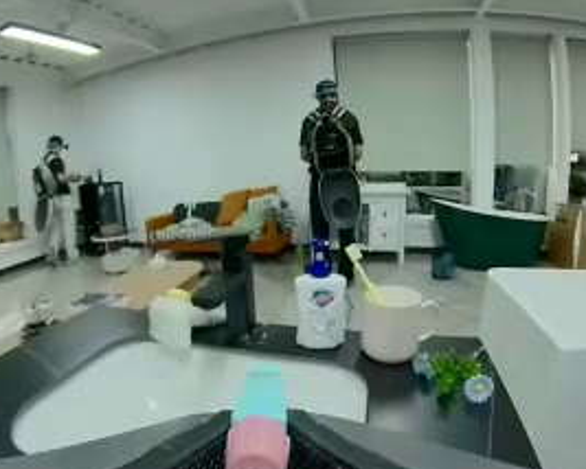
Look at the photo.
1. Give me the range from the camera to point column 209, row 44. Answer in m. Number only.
3.60
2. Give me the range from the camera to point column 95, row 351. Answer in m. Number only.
0.48
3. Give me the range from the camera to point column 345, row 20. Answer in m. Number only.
3.36
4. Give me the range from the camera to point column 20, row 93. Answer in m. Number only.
3.21
